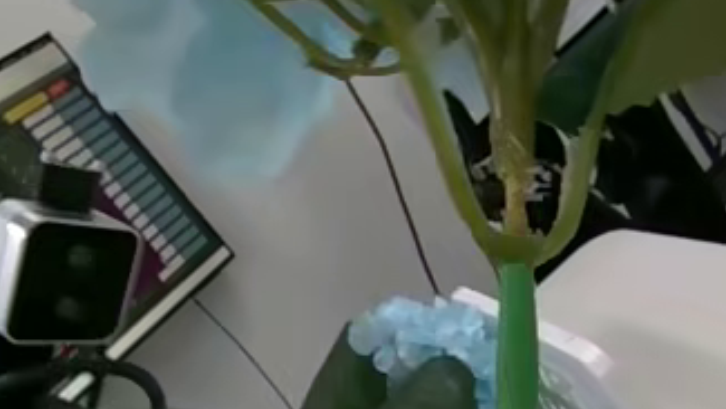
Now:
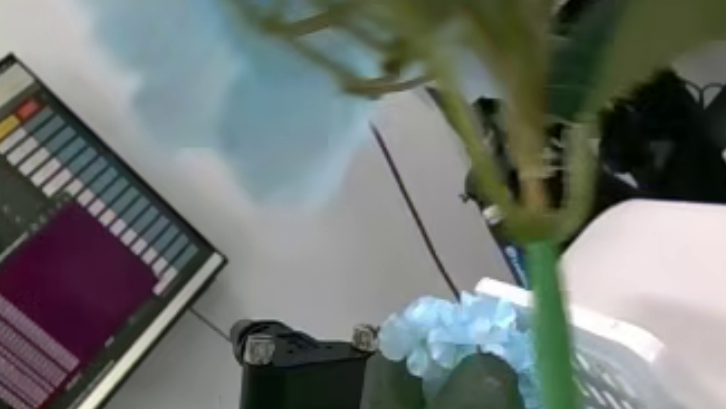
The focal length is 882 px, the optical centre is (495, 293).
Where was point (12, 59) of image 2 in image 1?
[48, 38]
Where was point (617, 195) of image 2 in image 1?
[607, 224]
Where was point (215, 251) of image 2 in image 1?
[224, 245]
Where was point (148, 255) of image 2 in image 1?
[157, 241]
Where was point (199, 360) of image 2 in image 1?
[197, 350]
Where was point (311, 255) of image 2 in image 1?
[318, 259]
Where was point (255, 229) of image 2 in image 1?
[266, 227]
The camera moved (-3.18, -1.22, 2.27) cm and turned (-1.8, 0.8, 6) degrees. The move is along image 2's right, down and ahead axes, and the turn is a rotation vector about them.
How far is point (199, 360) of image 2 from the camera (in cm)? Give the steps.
Match in image 1: (197, 350)
Lens distortion: small
Without the rotation = (197, 350) rotated by (1.8, -0.8, -6) degrees = (190, 354)
Disparity in x = 190 - 199 = -9 px, too small to triangulate
Depth: about 214.3 cm
